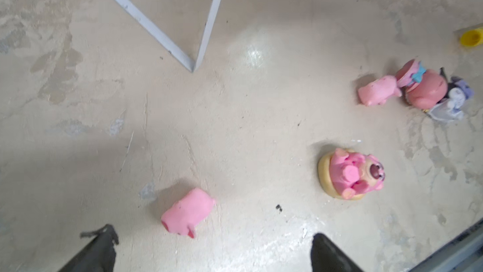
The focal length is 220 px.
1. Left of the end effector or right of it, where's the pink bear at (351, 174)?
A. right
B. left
A. right
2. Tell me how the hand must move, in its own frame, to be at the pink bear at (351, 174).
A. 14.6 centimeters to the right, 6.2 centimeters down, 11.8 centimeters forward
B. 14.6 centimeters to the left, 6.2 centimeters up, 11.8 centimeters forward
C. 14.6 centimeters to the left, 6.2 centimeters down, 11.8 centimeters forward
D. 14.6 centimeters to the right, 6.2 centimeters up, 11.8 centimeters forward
A. 14.6 centimeters to the right, 6.2 centimeters down, 11.8 centimeters forward
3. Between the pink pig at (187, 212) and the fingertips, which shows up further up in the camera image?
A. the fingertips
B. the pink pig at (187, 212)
B. the pink pig at (187, 212)
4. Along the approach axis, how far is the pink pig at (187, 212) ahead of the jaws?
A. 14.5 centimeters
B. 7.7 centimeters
B. 7.7 centimeters
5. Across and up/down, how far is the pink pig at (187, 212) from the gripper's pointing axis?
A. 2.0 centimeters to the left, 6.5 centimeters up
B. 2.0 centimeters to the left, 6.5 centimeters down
B. 2.0 centimeters to the left, 6.5 centimeters down
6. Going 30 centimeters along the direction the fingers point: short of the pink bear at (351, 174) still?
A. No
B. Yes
A. No
